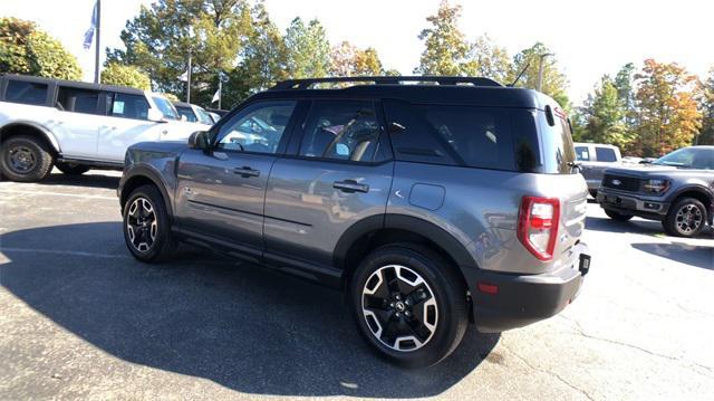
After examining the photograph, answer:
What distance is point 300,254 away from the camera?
12.0 ft

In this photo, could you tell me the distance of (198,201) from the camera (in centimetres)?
433

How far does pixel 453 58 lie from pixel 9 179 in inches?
1201

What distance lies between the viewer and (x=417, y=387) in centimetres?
294

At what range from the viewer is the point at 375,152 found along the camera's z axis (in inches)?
131

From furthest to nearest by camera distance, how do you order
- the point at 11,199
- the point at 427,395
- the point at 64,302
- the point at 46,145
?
the point at 46,145, the point at 11,199, the point at 64,302, the point at 427,395

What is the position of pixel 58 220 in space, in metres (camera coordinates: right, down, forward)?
(-3.98, 0.27, 6.24)

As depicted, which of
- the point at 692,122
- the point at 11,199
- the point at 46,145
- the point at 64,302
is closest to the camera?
the point at 64,302

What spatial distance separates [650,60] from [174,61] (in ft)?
145

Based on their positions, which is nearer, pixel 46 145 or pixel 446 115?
pixel 446 115

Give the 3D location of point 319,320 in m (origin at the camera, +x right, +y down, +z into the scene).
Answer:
(-0.30, 0.97, 3.80)

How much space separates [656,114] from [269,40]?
37.7 meters

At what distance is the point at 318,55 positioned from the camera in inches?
1641

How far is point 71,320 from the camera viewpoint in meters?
3.43

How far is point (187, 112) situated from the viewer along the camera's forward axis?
15.1 meters

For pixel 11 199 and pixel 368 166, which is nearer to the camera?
pixel 368 166

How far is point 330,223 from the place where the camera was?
3.43m

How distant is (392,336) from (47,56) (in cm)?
1558

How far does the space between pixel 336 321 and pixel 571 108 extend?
55.1 metres

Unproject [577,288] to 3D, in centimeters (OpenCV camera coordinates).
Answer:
(147, 59, 313)

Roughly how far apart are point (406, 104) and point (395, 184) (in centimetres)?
60

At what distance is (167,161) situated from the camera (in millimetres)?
4609

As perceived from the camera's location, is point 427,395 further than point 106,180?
No
